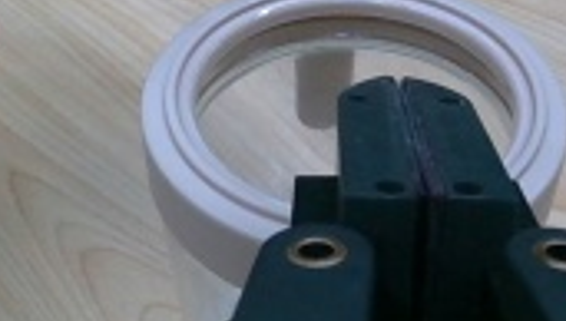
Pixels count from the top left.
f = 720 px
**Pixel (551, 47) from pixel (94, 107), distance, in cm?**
18.7 cm

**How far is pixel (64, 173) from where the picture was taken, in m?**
0.251 m

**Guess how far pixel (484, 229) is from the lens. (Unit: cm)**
7.8 cm

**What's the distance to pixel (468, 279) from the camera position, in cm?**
7.9 cm

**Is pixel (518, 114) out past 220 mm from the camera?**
No

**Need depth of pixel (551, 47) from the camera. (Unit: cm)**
29.5 cm

